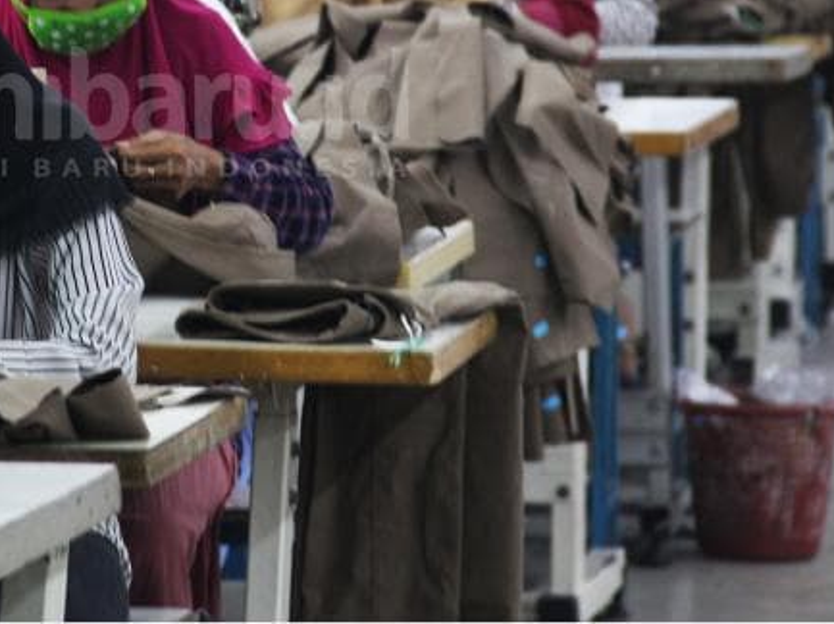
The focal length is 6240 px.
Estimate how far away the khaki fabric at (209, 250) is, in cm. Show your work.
Endpoints: (131, 246), (295, 256)
Actual size ~ 21.2 cm
Size in pixels = sqrt((295 - 131)**2 + (256 - 246)**2) = 164 px
Depth = focal length * actual size / size in pixels = 6240 * 21.2 / 164 = 806.6 cm
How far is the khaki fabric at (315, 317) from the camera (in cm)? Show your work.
Endpoints: (179, 312), (427, 314)
Actual size ~ 29.8 cm
Size in pixels = sqrt((427 - 179)**2 + (314 - 312)**2) = 248 px
Depth = focal length * actual size / size in pixels = 6240 * 29.8 / 248 = 749.8 cm
